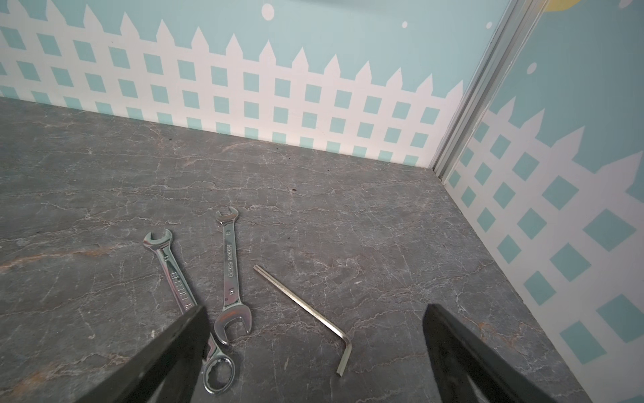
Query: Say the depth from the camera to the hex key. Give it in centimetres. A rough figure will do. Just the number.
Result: 23
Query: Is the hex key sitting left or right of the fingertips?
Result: left
